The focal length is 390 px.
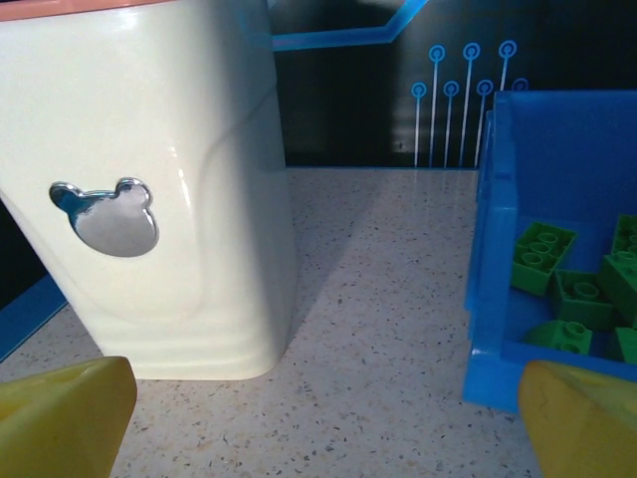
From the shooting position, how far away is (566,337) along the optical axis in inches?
7.86

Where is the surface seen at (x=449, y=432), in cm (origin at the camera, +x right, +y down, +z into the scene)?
(6.7, 10.0, 19.7)

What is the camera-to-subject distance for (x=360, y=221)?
1.256ft

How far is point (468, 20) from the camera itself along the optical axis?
16.24 inches

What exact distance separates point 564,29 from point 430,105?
0.488ft

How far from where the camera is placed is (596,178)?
309 mm

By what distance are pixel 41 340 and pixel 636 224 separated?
45.6 centimetres

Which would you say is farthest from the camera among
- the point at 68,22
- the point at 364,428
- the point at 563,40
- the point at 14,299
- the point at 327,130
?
the point at 327,130

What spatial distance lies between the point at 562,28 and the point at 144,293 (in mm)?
464

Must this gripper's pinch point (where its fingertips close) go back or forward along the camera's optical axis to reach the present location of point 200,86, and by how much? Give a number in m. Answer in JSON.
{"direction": "forward", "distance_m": 0.049}

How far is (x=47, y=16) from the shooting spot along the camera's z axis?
12.8 cm

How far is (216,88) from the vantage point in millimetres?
148

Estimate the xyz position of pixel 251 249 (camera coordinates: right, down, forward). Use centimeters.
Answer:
(-3.4, 0.6, 19.7)

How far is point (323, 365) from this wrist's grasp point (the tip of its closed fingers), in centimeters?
15.4

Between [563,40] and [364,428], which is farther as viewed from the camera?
[563,40]

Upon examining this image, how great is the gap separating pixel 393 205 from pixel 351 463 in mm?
266

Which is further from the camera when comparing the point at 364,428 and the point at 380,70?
the point at 380,70

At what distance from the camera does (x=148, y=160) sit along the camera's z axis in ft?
0.517

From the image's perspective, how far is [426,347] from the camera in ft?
0.803

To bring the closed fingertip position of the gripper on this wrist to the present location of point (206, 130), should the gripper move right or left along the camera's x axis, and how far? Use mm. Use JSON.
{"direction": "left", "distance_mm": 45}

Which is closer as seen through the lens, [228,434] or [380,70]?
[228,434]

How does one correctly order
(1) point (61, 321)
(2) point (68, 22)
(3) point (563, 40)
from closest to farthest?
(2) point (68, 22)
(1) point (61, 321)
(3) point (563, 40)

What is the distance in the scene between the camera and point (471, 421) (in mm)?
201

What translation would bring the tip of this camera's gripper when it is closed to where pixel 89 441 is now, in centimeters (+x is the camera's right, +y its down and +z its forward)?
(-4.8, 0.7, -1.5)

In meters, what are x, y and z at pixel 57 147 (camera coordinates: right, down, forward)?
(-0.108, -0.037, 0.158)

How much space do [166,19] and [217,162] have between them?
0.177 feet

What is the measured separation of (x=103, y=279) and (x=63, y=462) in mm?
146
